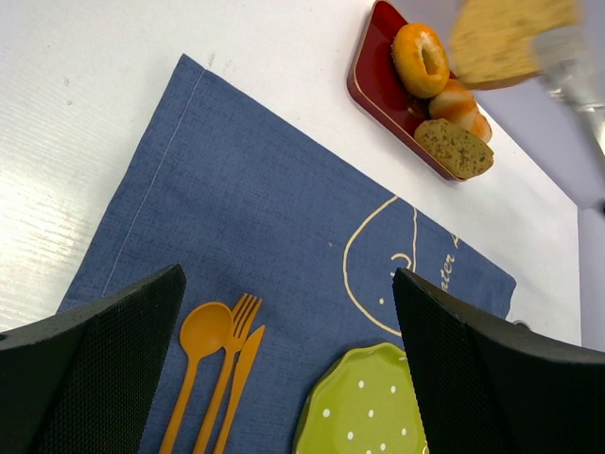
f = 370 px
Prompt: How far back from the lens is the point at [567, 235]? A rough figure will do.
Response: 754 millimeters

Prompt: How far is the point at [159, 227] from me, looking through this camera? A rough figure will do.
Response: 280 millimeters

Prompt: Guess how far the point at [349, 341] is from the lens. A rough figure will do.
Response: 371 millimeters

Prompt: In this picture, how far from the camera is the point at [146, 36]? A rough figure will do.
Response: 307 millimeters

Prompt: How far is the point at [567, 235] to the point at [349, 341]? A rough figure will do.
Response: 638 millimeters

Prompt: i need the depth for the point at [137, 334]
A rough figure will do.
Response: 108 millimeters

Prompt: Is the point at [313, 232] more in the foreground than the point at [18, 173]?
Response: no

